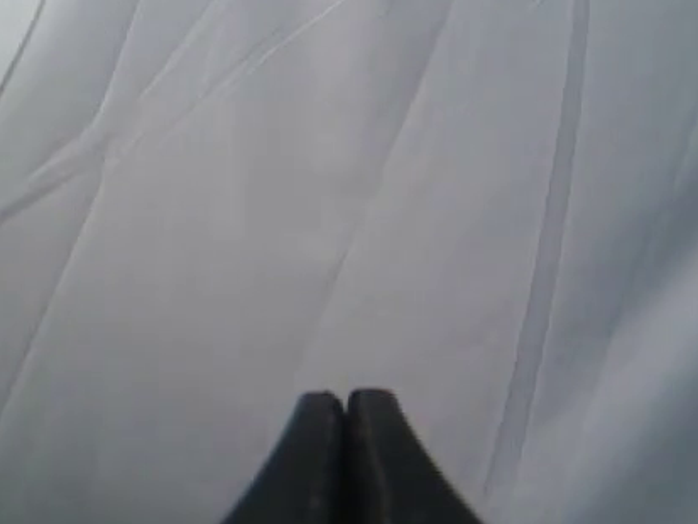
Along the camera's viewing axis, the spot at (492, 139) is 78.0 centimeters out.
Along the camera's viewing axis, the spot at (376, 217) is 78.5 centimeters out.
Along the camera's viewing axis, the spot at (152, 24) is 79.2 centimeters out.
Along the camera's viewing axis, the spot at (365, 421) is 10.5 centimeters out.
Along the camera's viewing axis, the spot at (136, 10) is 79.2 centimeters out.
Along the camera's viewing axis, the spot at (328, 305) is 78.8 centimeters out.
